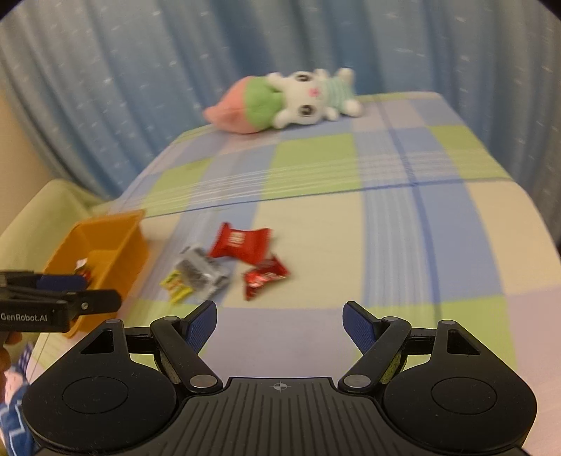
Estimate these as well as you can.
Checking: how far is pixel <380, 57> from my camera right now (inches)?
21.1 inches
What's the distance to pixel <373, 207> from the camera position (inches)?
12.1 inches
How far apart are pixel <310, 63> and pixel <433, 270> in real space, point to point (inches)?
24.8 inches
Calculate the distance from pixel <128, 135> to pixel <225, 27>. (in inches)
23.1 inches
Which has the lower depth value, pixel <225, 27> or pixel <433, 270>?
Pixel <433, 270>
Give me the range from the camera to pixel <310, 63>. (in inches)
23.1 inches
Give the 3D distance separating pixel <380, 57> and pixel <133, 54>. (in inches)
31.0 inches
